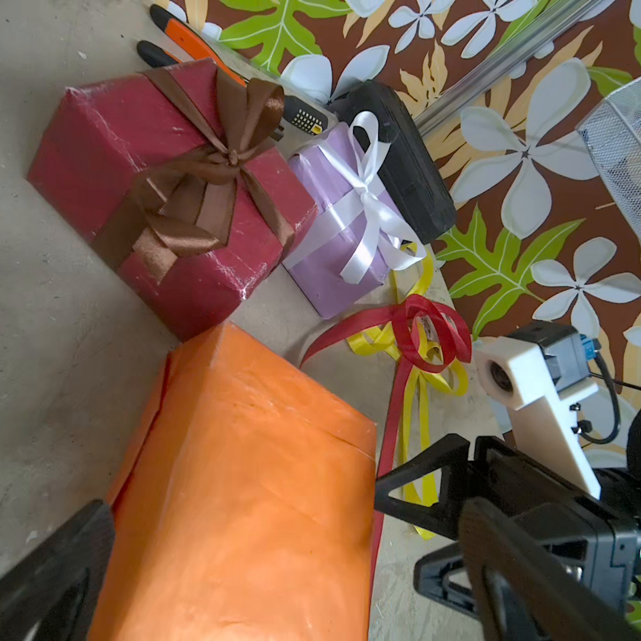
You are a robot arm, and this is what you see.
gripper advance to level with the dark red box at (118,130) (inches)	5.6
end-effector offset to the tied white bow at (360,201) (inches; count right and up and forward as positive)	[+2.5, +1.1, +10.9]
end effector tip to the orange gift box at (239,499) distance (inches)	2.9
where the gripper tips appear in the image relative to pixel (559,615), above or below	above
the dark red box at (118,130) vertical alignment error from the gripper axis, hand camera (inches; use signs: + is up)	+3.4
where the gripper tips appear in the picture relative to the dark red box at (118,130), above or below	below
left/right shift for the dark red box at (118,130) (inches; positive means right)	-3.5
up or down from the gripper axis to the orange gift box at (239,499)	down
